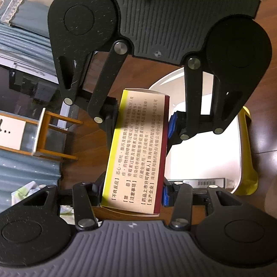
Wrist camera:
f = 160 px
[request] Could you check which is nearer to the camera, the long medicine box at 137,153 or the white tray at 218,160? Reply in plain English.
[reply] Between the long medicine box at 137,153 and the white tray at 218,160, the one closer to the camera is the long medicine box.
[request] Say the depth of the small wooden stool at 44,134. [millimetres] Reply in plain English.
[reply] From the lens, the small wooden stool at 44,134 is about 1200 millimetres away.
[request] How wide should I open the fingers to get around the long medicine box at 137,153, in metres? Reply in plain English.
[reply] The estimated width of the long medicine box at 137,153 is 0.042 metres.
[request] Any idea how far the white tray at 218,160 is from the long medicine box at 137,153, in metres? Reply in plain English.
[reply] distance from the white tray at 218,160 to the long medicine box at 137,153 is roughly 0.283 metres
